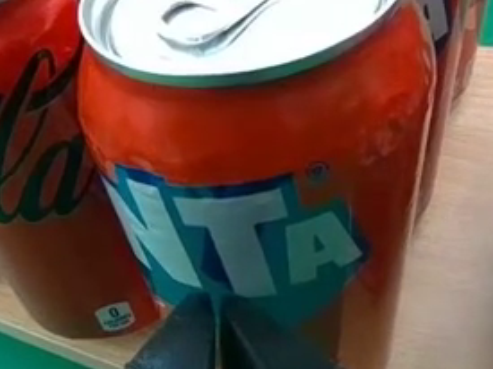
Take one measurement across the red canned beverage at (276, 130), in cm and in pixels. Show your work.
Real size ≈ 5.8 cm
Endpoints: (82, 99), (420, 154)
Size in pixels = sqrt((420 - 82)^2 + (154 - 99)^2) = 342 px
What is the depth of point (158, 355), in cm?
7.7
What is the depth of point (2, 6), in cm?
11.3
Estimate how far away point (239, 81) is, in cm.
8.0
